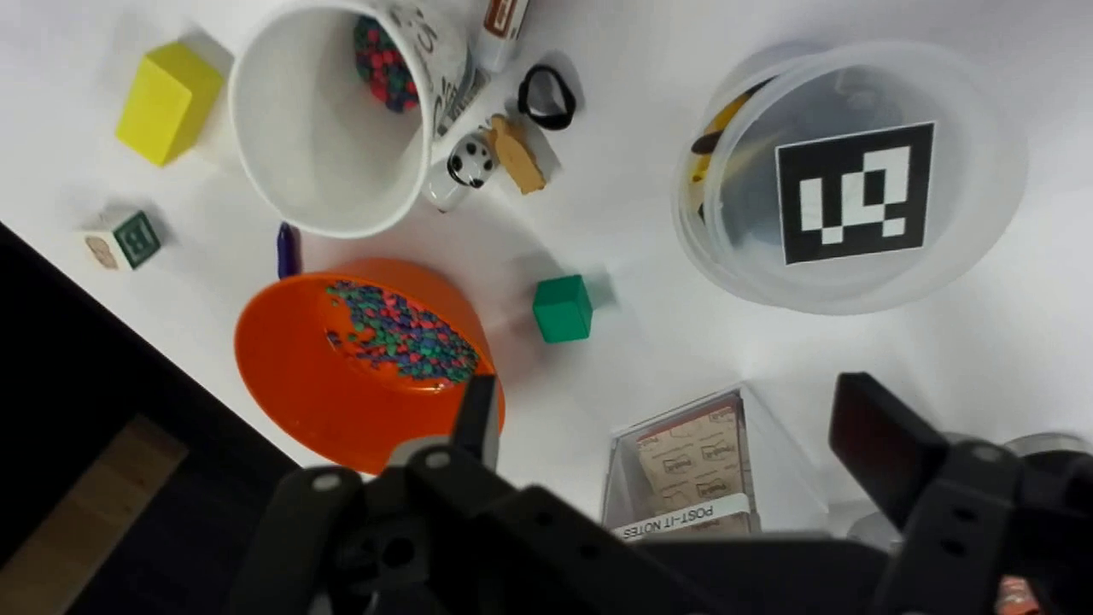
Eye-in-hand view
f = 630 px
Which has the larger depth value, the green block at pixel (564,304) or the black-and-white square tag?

The green block

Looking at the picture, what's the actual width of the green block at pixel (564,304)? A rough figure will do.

4cm

